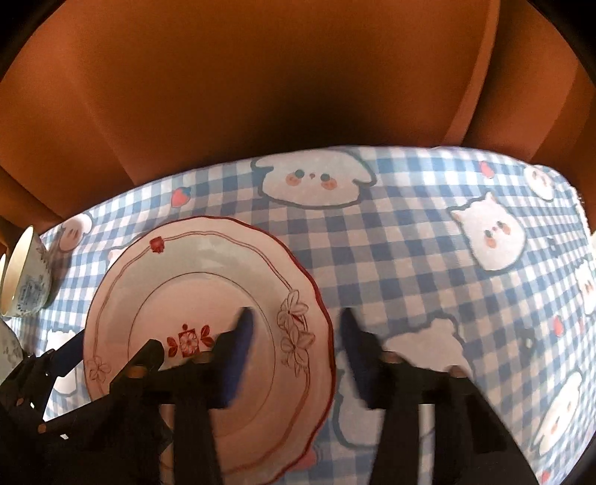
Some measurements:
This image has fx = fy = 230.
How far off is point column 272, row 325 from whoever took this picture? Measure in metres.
In this image, the depth of point column 272, row 325 is roughly 0.123 metres.
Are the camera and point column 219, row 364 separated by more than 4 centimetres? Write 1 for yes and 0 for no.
1
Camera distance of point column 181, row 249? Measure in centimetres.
From the viewpoint of this photo, point column 181, row 249 is 14.1 centimetres away.
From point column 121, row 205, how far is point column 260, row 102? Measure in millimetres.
distance from point column 121, row 205 to point column 260, row 102 is roughly 198 millimetres
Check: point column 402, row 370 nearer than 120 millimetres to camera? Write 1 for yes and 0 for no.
1
